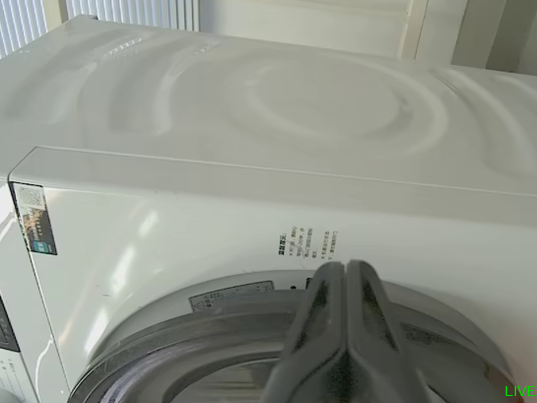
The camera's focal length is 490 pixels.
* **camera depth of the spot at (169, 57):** 67cm
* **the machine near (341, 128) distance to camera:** 52cm
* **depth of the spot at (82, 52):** 67cm
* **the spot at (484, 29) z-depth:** 111cm
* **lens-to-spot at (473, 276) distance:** 40cm
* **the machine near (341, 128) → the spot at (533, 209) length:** 21cm
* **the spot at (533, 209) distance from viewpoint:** 39cm
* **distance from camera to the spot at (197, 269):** 42cm
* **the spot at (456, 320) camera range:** 41cm
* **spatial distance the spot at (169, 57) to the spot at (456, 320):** 49cm
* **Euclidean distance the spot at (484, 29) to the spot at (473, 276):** 92cm
